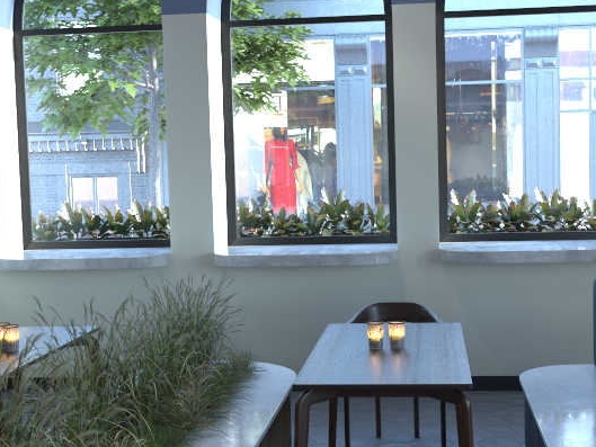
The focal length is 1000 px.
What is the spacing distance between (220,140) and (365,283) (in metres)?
1.53

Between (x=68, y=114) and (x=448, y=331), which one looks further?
(x=68, y=114)

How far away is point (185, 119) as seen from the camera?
7.08 m

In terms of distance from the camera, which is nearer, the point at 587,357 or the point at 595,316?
the point at 595,316

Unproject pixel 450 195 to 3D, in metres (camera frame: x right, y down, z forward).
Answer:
(1.13, -0.21, 7.37)

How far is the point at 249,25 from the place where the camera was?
24.5 feet

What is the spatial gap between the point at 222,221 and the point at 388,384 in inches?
146

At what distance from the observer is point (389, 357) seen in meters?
4.38

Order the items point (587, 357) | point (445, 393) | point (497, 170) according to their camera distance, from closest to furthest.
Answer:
point (445, 393) < point (587, 357) < point (497, 170)

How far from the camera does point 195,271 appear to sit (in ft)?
23.4

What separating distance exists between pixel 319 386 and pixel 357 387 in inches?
5.9

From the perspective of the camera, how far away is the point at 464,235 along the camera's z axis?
7354 millimetres

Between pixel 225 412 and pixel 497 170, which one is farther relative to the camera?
pixel 497 170

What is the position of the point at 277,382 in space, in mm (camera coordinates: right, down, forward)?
(-106, 833, 5238)

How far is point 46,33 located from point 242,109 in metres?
1.62

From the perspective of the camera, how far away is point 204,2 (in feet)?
23.0

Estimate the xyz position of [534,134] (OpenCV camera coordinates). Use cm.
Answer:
(173, -65, 726)

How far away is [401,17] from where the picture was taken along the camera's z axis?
6840 mm

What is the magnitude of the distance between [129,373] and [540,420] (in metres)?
1.81

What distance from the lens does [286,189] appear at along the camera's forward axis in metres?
7.52

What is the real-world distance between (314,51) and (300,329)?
2.06 meters

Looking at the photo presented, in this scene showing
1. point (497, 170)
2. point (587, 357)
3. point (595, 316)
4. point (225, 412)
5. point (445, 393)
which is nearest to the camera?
point (445, 393)

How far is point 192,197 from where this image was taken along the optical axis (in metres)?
7.11
